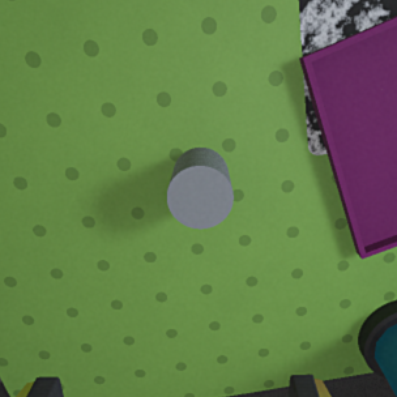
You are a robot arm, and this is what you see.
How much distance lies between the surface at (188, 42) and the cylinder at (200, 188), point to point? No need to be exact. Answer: 11 cm
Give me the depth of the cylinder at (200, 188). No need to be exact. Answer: 27 cm
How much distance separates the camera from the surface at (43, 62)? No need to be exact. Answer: 30 cm
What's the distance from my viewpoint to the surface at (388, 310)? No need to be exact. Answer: 36 cm
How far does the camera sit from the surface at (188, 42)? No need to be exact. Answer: 30 cm
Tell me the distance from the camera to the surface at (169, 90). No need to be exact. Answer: 31 cm
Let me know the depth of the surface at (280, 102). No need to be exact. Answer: 31 cm
